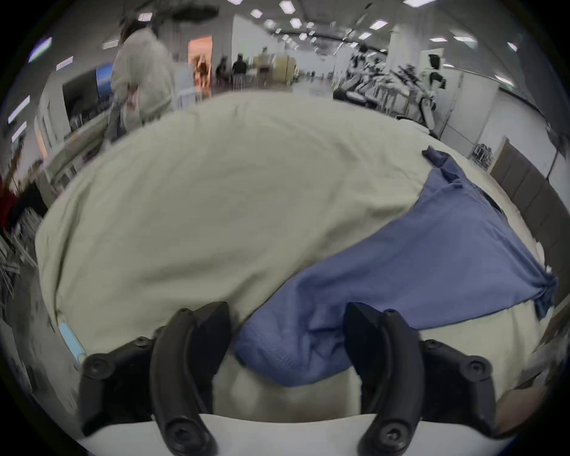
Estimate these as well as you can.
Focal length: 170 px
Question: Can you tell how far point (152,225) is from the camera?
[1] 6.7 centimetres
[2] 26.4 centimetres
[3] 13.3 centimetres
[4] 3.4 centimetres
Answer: 3

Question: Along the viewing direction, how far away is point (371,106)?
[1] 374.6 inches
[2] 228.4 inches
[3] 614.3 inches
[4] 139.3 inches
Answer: 4

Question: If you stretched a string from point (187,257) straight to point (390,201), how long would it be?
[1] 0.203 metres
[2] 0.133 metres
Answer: 1

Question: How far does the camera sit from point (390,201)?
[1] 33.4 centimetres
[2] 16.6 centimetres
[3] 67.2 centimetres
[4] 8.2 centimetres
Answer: 2

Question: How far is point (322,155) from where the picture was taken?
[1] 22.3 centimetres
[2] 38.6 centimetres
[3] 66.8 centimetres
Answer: 1

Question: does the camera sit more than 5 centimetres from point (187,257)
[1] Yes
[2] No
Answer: 1

